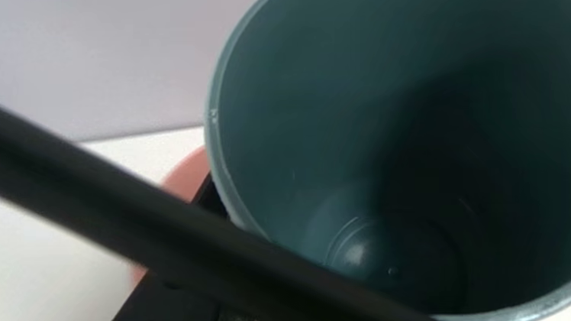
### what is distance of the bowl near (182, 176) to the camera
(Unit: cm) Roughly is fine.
33 centimetres

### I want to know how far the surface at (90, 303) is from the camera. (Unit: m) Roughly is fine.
0.35 metres

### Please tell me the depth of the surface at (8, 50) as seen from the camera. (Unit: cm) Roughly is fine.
37 centimetres

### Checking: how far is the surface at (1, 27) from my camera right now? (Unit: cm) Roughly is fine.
35 centimetres

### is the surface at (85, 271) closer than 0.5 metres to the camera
Yes

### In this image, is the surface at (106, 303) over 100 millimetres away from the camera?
Yes

